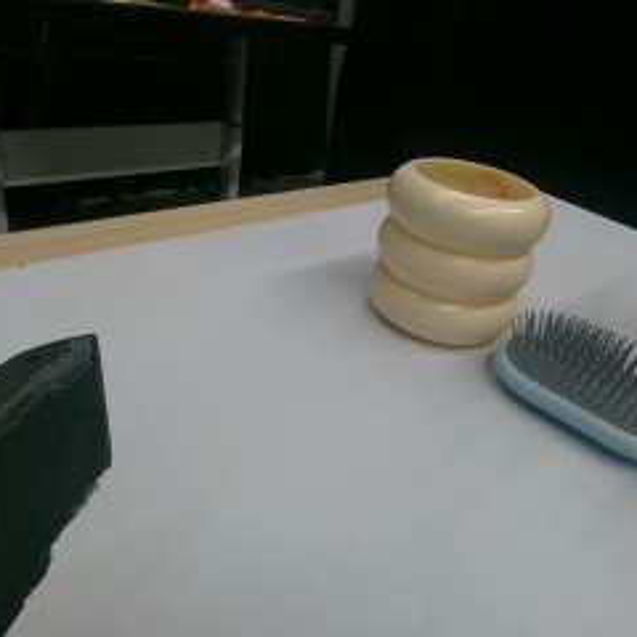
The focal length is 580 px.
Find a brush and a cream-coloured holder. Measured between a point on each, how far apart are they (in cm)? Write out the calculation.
Brush: at (569, 364), depth ~ 32.9 cm
Cream-coloured holder: at (463, 226), depth ~ 32.8 cm
Difference in the image plane ~ 10.0 cm
Depth difference = 32.9 - 32.8 = 0.1 cm
Straight-line distance = sqrt(difference in the image plane**2 + depth difference**2) = sqrt(10.0**2 + 0.1**2) = 10.0 cm
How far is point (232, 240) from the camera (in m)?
0.46
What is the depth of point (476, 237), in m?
0.33
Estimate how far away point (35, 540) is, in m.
0.07
